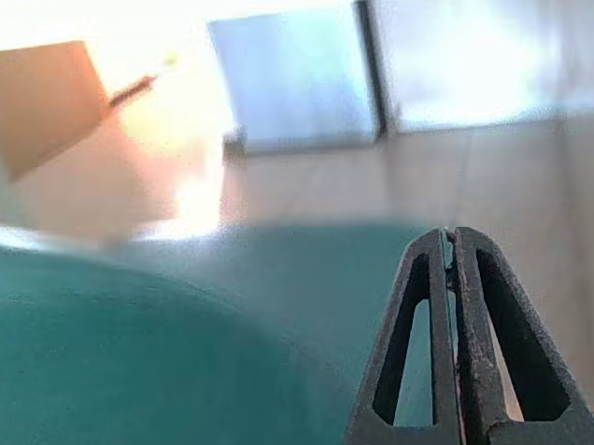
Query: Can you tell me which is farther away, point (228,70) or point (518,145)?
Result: Point (228,70).
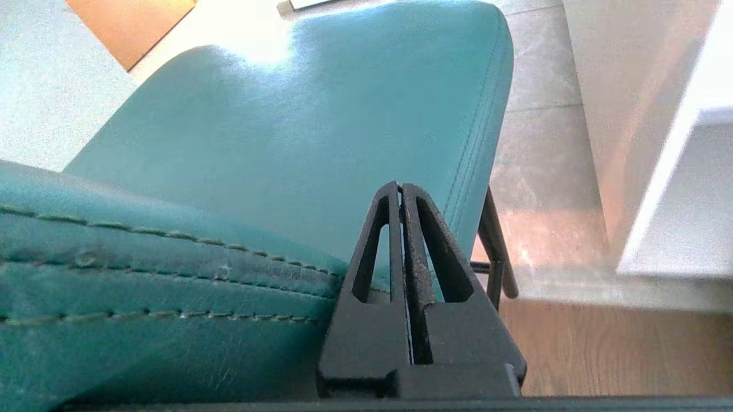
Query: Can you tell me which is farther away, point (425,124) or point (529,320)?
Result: Point (529,320).
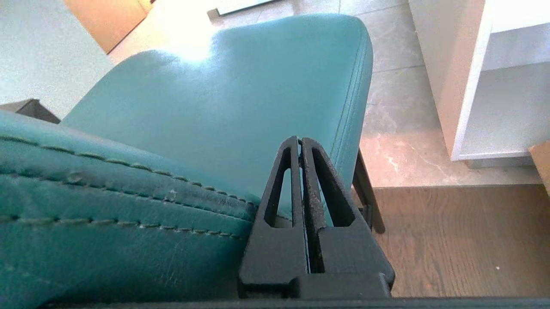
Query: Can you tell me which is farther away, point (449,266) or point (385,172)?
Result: Point (385,172).
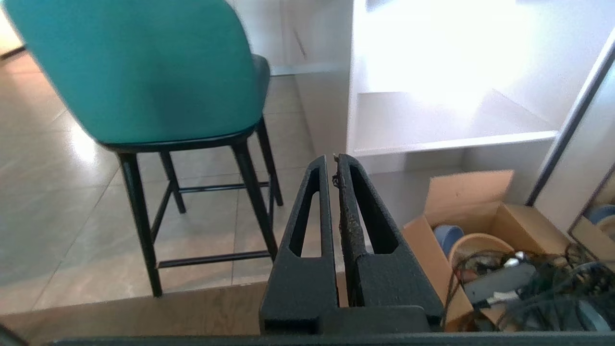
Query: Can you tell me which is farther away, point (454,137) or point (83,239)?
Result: Point (83,239).
